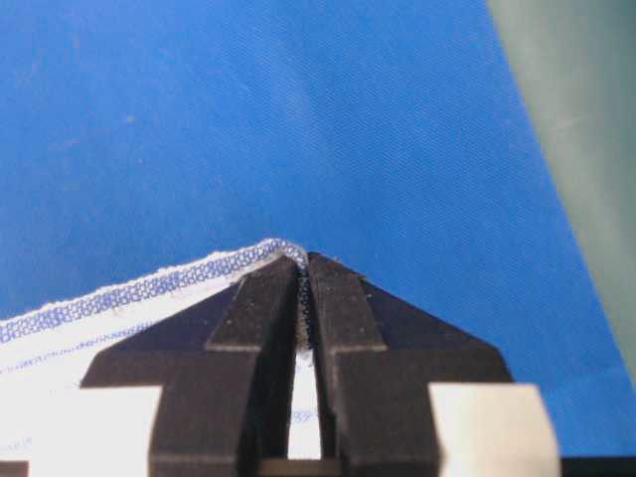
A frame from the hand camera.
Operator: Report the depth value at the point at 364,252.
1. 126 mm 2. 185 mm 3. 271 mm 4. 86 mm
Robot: 3. 271 mm
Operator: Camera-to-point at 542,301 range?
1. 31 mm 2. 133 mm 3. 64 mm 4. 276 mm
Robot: 4. 276 mm
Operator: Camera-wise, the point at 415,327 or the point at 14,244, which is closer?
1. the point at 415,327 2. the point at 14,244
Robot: 1. the point at 415,327
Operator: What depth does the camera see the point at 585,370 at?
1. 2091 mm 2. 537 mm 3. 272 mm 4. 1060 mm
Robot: 3. 272 mm
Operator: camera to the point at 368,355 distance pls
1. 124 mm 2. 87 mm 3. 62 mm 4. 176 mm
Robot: 2. 87 mm
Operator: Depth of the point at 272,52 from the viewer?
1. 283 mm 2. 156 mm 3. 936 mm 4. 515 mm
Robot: 1. 283 mm
